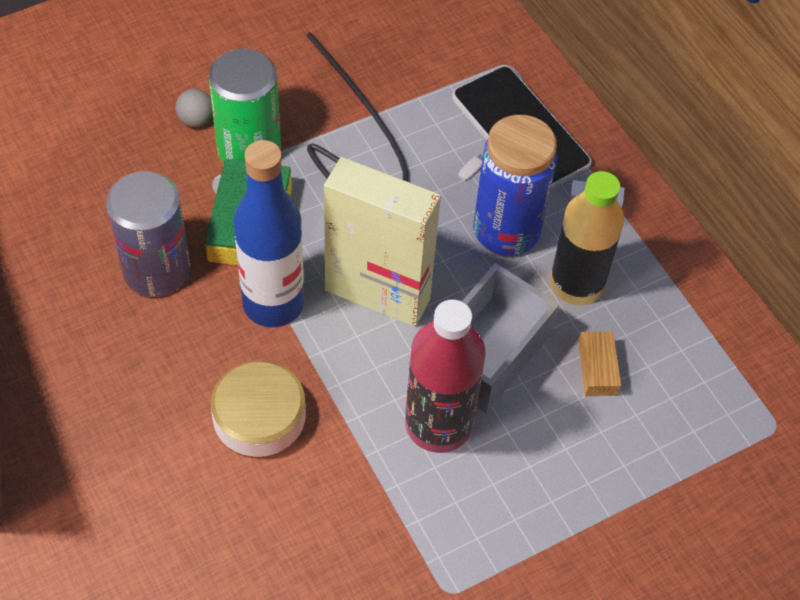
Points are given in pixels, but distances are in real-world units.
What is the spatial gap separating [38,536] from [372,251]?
38.8cm

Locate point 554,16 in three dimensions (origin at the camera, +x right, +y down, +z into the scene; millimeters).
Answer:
(295, -541, 2721)

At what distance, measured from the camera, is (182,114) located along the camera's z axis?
1.467m

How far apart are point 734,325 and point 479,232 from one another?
10.42 inches

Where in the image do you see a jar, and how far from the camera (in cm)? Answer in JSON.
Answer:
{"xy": [514, 184], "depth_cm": 131.6}

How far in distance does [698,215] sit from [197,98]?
1.256 m

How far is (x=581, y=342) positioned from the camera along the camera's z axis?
1.355 m

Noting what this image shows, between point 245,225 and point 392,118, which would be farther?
point 392,118

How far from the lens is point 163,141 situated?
1.482 meters

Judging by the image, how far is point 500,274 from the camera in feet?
4.431

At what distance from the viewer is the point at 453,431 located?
1.271 metres

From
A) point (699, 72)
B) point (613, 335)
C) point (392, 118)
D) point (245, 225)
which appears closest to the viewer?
point (245, 225)

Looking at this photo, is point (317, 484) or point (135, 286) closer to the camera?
point (317, 484)

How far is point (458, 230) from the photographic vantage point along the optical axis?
1436mm

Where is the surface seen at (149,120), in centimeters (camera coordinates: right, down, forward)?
(-26.3, -18.8, 149.6)

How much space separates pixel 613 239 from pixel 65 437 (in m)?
0.532

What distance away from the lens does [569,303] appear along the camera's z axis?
139.5 cm

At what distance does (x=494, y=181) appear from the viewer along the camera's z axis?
1328 millimetres
